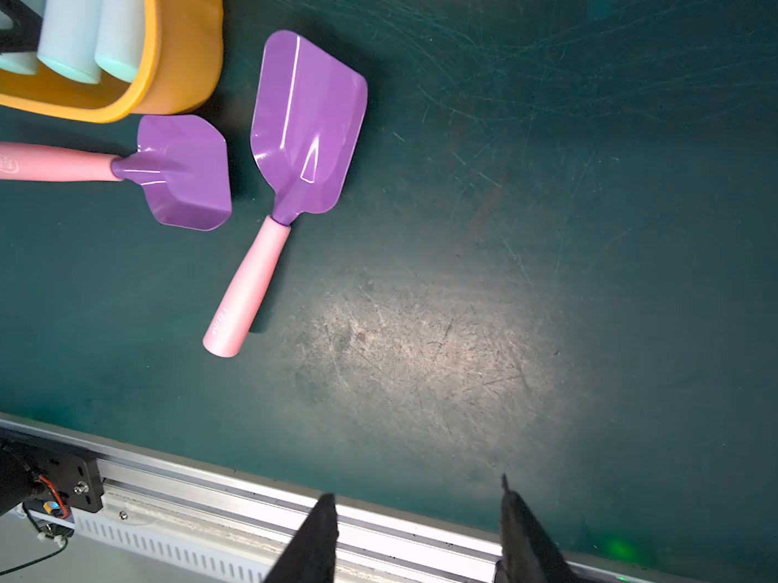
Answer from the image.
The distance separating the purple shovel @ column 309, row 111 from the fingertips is 216 millimetres.
